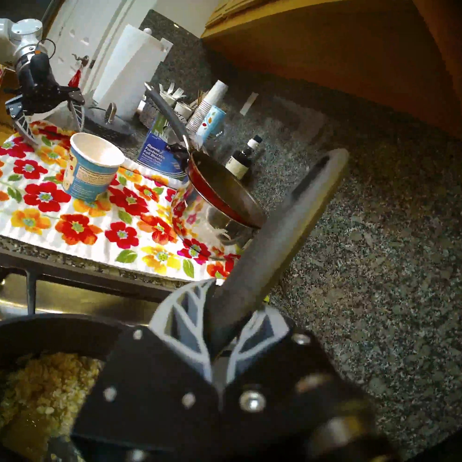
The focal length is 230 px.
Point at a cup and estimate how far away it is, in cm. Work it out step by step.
Position in the image: (99, 167)
Endpoints: (68, 158), (112, 180)
Size in the image = sqrt((112 - 68)^2 + (180 - 158)^2) = 49 px
True size: about 7.3 cm
Depth = focal length * true size / size in the image = 230 * 7.3 / 49 = 34.3 cm
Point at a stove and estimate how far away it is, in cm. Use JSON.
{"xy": [32, 284], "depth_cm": 18.9}
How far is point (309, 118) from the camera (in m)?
0.64
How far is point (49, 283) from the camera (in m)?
0.21
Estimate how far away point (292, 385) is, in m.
0.05
